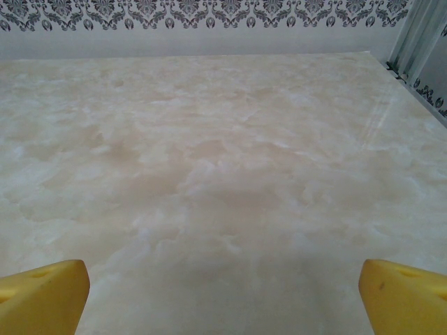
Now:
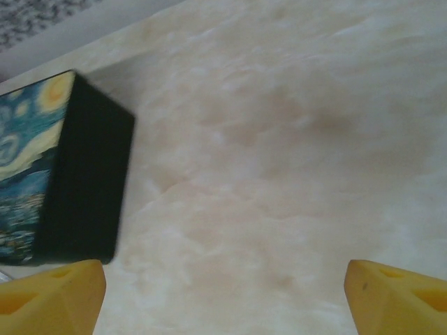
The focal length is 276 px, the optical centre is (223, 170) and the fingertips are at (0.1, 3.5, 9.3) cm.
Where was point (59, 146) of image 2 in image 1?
out of view
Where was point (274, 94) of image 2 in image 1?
[87, 128]
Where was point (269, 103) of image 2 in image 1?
[80, 133]
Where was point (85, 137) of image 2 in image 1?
out of view
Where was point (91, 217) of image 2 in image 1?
out of view
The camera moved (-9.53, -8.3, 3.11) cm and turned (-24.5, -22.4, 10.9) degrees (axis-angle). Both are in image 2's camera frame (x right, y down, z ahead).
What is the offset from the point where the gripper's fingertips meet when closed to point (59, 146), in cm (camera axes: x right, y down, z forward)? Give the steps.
In image 1: out of view, so can't triangulate
Depth ≈ 23.1 cm
Right of the camera ≈ -13.9 cm
Down from the camera ≈ -2.1 cm
From the fingertips = (right, down, depth) - fingertips = (-13.9, -2.1, 23.1) - (0.1, 3.5, 9.3) = (-14.0, -5.6, 13.8) cm
Between the fingers? no
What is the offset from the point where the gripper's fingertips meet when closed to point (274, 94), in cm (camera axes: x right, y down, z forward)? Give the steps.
In image 1: (87, 128)
Lens distortion: small
Corrected for the turn = (87, 128) rotated by (24.5, 22.4, -10.9) degrees = (178, 22)
Disparity in x = 178 - 274 = -96 px
Pixels from centre = 178 - 223 = -45 px
Depth = (focal length × move right - pixels from centre × move ahead) / disparity = (276 × (-9.53) - (-45) × 3.11) / (-96) = (-2630.28 - (-139.95)) / (-96) = -2490.33 / (-96) = 25.9 cm
Right of the camera = (x - centre x) × depth / focal length = (274 - 223) × 25.9 / 276 = 4.8 cm
Down from the camera = (y - centre y) × depth / focal length = (94 - 170) × 25.9 / 276 = -7.1 cm
From the fingertips = (right, down, depth) - fingertips = (4.8, -7.1, 25.9) - (0.1, 3.5, 9.3) = (4.7, -10.6, 16.6) cm
Between the fingers? no
